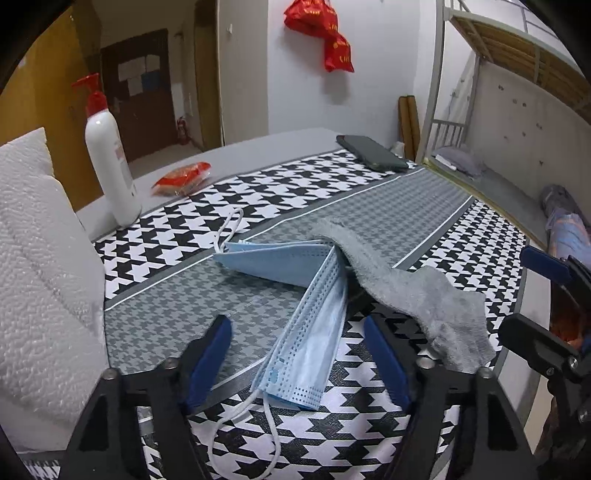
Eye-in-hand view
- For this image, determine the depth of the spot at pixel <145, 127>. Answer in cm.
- Its depth is about 244.7 cm.
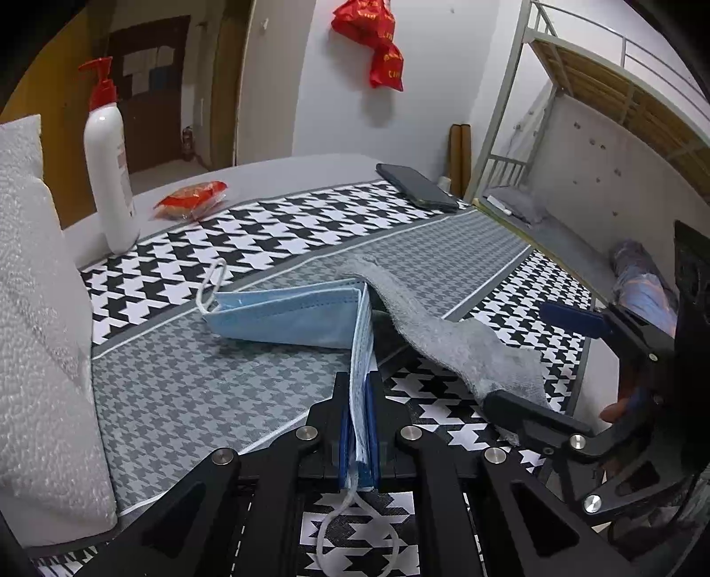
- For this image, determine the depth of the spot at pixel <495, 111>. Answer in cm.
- Its depth is about 89.8 cm.
